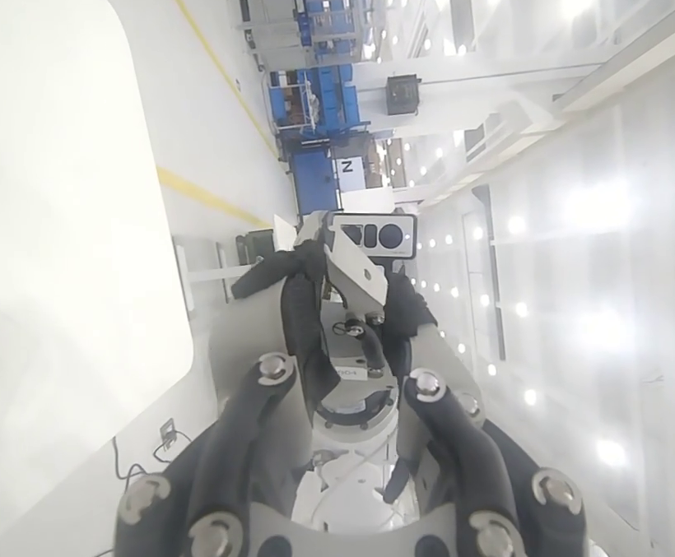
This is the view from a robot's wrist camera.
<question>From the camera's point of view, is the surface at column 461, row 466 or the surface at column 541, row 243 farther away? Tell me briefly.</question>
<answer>The surface at column 541, row 243, by depth.</answer>
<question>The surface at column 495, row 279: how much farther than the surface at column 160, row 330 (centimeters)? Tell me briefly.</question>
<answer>Just about 610.6 cm.</answer>
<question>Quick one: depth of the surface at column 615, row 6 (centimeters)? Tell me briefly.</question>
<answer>423.6 cm or so.</answer>
